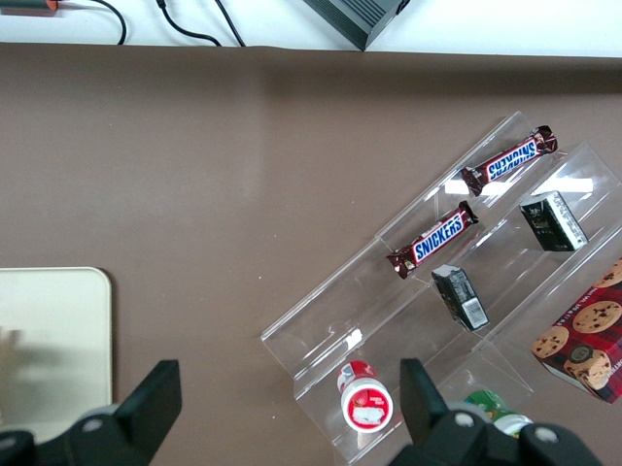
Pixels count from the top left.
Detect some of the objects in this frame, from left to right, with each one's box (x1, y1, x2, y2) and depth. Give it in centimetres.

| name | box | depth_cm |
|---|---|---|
| clear plastic tray | [262, 114, 622, 464] | 59.1 |
| white bottle red lid | [337, 361, 394, 433] | 38.7 |
| Snickers chocolate bar | [387, 201, 479, 279] | 52.0 |
| small black box | [432, 265, 489, 330] | 43.7 |
| Snickers chocolate bar | [461, 126, 558, 196] | 56.2 |
| small black box | [520, 191, 588, 251] | 44.7 |

